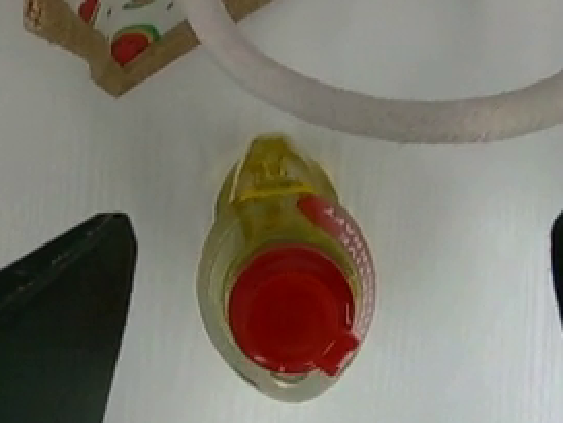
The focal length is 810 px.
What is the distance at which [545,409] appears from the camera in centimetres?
38.8

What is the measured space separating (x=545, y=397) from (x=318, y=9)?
215 millimetres

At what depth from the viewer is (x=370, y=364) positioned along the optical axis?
38.6cm

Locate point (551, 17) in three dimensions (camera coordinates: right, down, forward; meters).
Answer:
(0.131, -0.094, 0.378)

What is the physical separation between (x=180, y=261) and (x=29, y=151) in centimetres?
8.6

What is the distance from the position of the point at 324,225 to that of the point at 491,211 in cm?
19.0

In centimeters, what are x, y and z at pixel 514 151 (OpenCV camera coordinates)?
(11.2, -2.9, 38.1)

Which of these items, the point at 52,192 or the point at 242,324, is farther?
the point at 52,192

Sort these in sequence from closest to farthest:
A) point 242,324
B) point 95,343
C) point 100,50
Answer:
point 95,343 → point 242,324 → point 100,50

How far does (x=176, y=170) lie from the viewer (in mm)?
381

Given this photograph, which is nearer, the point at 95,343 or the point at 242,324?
the point at 95,343

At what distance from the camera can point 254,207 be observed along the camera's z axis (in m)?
0.229

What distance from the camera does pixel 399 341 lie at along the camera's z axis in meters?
0.386

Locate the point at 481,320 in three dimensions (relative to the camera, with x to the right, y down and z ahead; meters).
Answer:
(0.095, 0.052, 0.386)

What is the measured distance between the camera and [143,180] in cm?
38.1

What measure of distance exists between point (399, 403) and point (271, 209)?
0.198 meters

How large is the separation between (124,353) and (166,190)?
7.7 cm

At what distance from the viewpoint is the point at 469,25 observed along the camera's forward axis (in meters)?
0.378

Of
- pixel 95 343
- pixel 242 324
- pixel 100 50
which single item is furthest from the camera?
pixel 100 50

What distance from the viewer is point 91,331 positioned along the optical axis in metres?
0.130

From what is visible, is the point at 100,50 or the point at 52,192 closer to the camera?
the point at 100,50

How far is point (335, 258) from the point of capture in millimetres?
197

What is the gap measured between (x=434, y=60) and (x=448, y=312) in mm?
120
